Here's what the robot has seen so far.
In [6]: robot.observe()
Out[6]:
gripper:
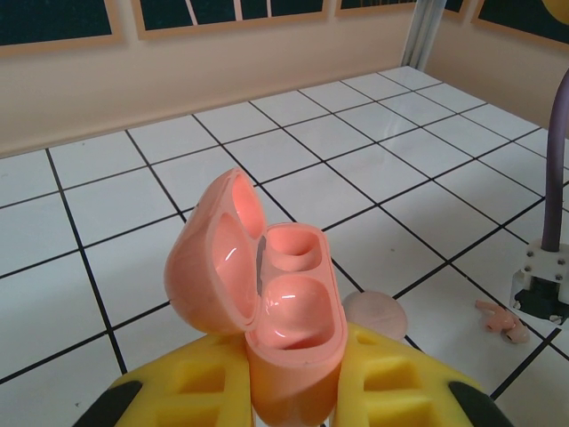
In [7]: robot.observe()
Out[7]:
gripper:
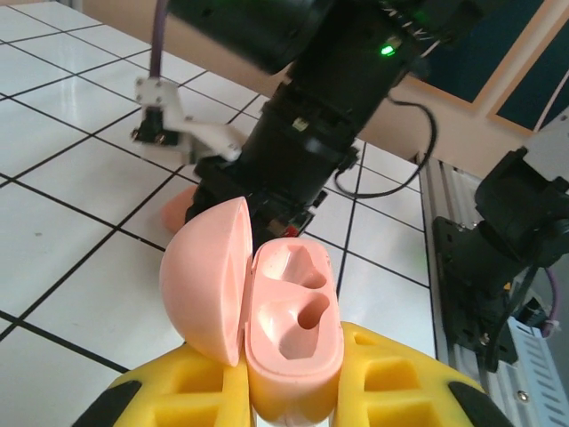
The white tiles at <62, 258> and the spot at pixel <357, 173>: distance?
38.4 centimetres
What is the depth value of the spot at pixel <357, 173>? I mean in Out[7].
51.3 centimetres
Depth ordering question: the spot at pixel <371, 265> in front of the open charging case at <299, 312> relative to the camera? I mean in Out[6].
no
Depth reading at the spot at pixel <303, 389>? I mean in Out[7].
6.4 centimetres
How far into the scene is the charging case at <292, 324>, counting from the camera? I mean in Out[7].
7.9 centimetres
